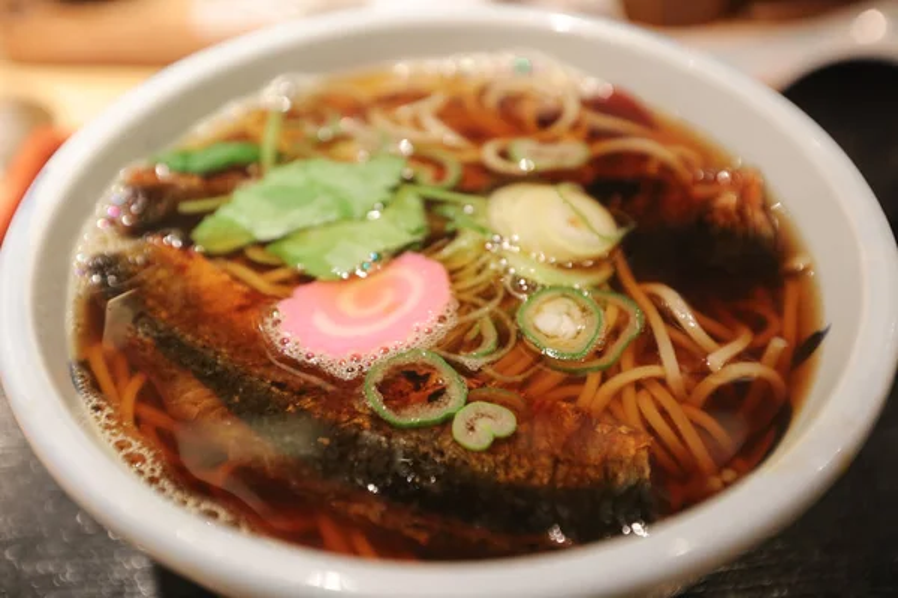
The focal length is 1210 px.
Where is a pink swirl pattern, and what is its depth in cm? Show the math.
Pixel: (367, 310)
Endpoints: (280, 332), (449, 287)
Apparent size = sqrt((449 - 280)^2 + (332 - 287)^2) = 175 px
Actual size: about 3.8 cm
Depth = focal length * actual size / apparent size = 1210 * 3.8 / 175 = 26.3 cm
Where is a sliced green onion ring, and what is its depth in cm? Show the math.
Pixel: (416, 411)
Endpoints: (364, 386), (466, 393)
Apparent size = sqrt((466 - 364)^2 + (393 - 386)^2) = 102 px
Actual size: about 2.1 cm
Depth = focal length * actual size / apparent size = 1210 * 2.1 / 102 = 24.9 cm
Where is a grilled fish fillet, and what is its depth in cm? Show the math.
Pixel: (358, 441)
Endpoints: (98, 275), (650, 518)
Apparent size = sqrt((650 - 98)^2 + (518 - 275)^2) = 603 px
Actual size: about 11.9 cm
Depth = focal length * actual size / apparent size = 1210 * 11.9 / 603 = 23.9 cm
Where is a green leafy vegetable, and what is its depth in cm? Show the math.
Pixel: (309, 196)
Endpoints: (195, 232), (401, 172)
Apparent size = sqrt((401 - 195)^2 + (232 - 172)^2) = 215 px
Actual size: about 5.2 cm
Depth = focal length * actual size / apparent size = 1210 * 5.2 / 215 = 29.3 cm
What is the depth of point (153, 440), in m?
0.239
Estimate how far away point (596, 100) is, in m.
0.335
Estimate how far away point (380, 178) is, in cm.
29.8
